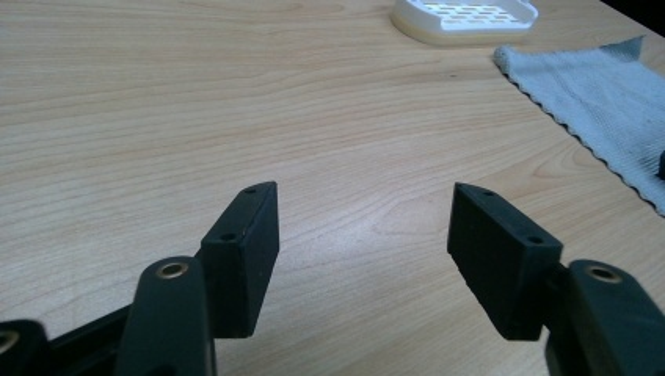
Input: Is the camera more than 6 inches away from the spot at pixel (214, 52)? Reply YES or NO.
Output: YES.
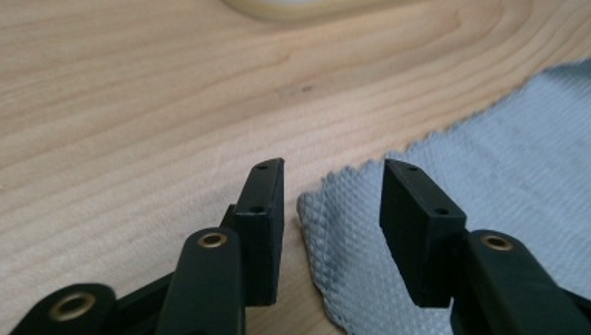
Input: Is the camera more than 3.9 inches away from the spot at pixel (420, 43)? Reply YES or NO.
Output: YES.
